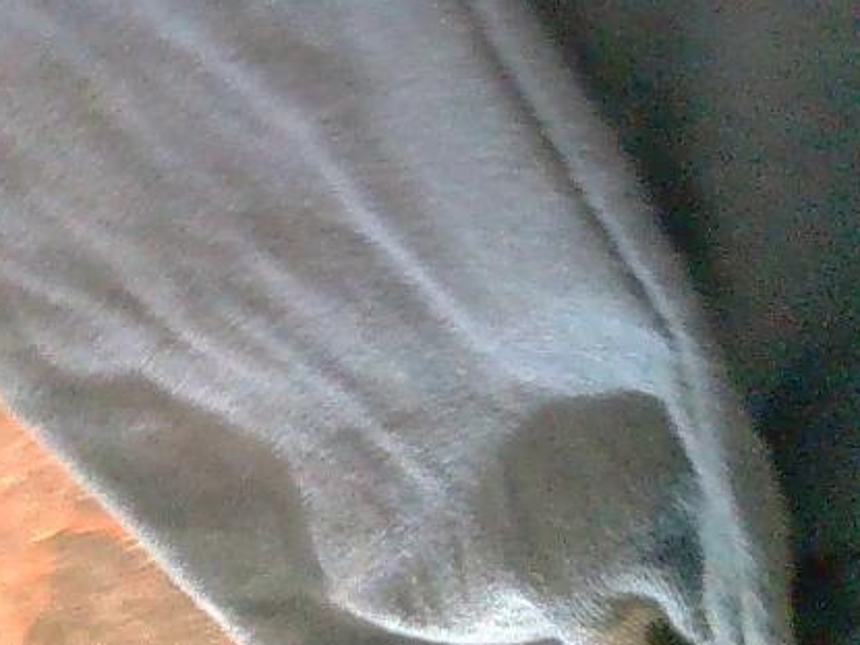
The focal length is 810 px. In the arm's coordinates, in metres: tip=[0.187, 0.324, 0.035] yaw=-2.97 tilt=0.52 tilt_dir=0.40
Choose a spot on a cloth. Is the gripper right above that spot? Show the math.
Cloth: pixel (276, 106)
Spot straight below the gripper: (402, 452)
Offset right in the image ≈ -0.019 m
Offset up in the image ≈ 0.045 m
Image right, in the arm's axes = (cos(yaw), sin(yaw)) = (cos(-2.97), sin(-2.97)) = (-0.985, -0.171)
Image up, in the arm's axes = (-sin(yaw), cos(yaw)) = (0.171, -0.985)
Move = offset right · image right + offset up · image up = -0.019 · (-0.985, -0.171) + 0.045 · (0.171, -0.985) = (0.026, -0.041) m
Target = tip + move = (0.187, 0.324) + (0.026, -0.041) = (0.213, 0.283) m
Length of the move = √(0.026² + (-0.041)²) = 0.049 m
Lined up (within 0.02 m)? 0.049 ≥ 0.02, so no
